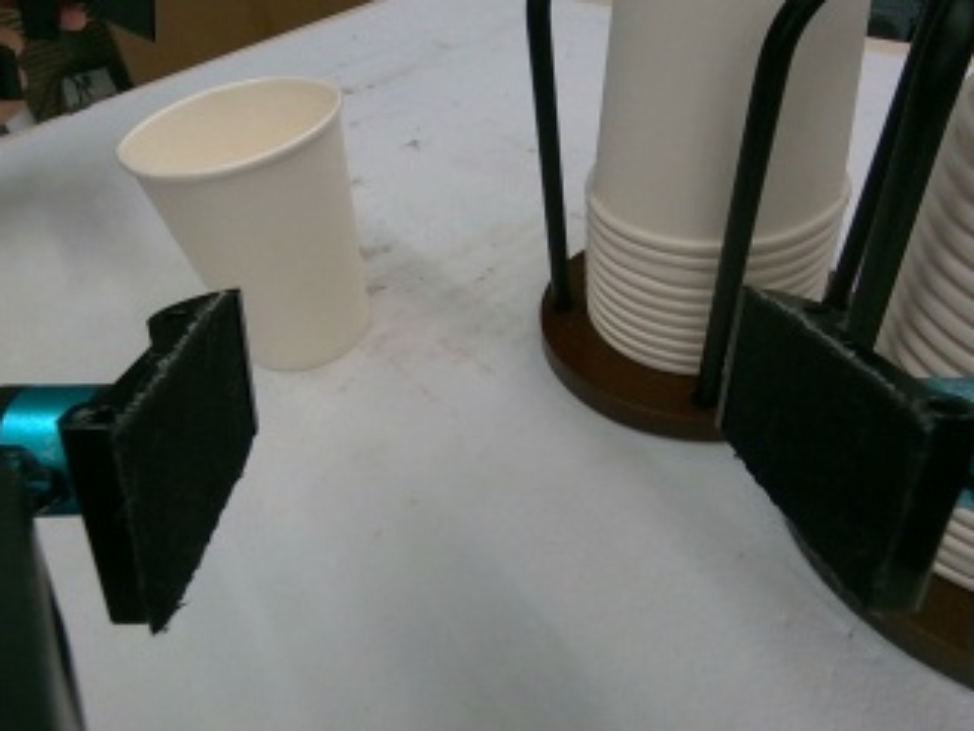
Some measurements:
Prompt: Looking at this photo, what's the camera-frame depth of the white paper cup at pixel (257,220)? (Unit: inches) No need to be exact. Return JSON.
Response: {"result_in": 8}

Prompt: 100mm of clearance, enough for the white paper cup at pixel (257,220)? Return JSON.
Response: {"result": true}

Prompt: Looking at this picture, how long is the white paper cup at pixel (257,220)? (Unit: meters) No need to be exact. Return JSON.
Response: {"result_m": 0.11}

